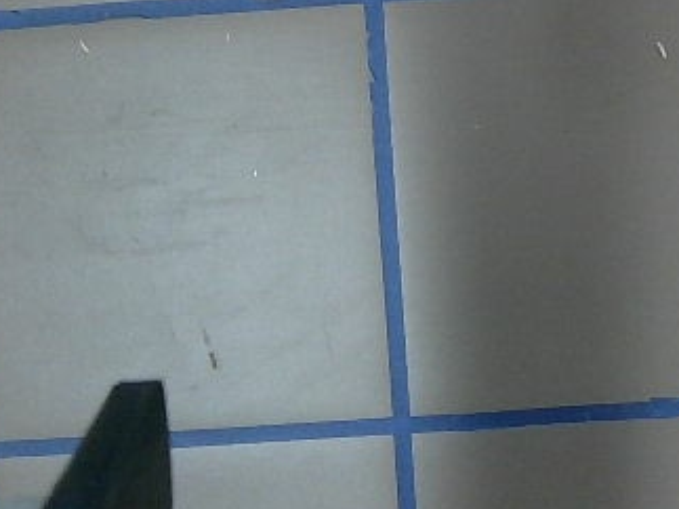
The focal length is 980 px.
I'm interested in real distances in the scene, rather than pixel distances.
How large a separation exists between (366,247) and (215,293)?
88 mm

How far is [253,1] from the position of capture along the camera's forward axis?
1.680ft

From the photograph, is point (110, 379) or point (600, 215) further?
point (110, 379)

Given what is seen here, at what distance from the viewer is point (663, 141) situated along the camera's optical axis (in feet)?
1.685

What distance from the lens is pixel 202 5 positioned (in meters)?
0.514

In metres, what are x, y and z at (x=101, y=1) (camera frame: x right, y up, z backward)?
(-0.126, 0.134, -0.518)

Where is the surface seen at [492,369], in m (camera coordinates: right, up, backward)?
(0.085, -0.063, -0.549)

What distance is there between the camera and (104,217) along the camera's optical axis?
0.546 m

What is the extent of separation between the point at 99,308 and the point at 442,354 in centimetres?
19.1

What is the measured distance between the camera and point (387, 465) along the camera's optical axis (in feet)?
1.861

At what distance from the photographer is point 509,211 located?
52.8cm

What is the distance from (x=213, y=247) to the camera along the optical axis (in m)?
0.545

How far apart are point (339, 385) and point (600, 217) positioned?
17.1 cm

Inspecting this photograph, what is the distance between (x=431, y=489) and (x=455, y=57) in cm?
24.3

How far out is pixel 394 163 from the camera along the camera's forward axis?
0.527 meters

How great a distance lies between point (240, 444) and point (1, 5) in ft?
0.898

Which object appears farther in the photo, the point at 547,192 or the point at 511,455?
the point at 511,455

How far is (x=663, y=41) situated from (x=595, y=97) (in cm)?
4.6

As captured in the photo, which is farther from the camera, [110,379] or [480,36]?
[110,379]

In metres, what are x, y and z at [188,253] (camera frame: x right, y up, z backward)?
(-0.083, 0.001, -0.547)

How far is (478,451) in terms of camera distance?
1.841ft
